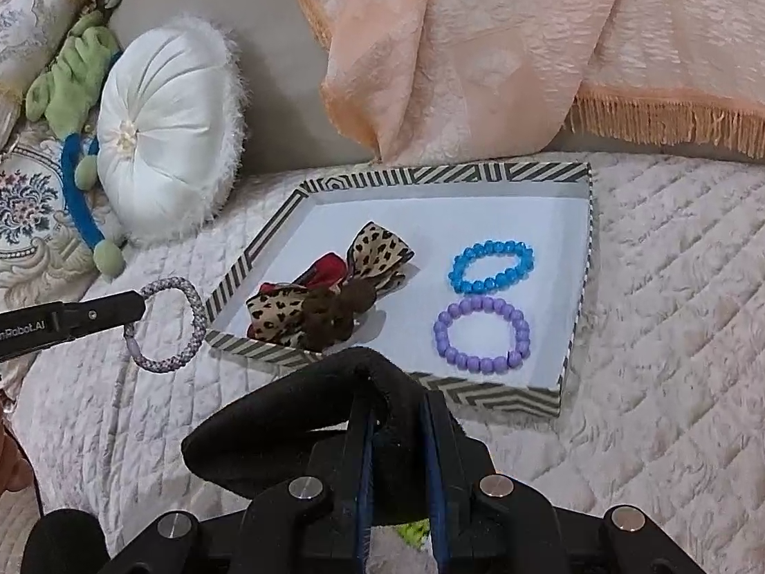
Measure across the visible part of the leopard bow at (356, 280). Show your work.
True size ~ 14.7 cm
Edge pixels: (257, 339), (411, 249)
Apparent size = sqrt((411 - 257)**2 + (339 - 249)**2) = 178 px
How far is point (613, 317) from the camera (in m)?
0.27
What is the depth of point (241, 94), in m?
0.55
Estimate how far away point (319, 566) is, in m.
0.06
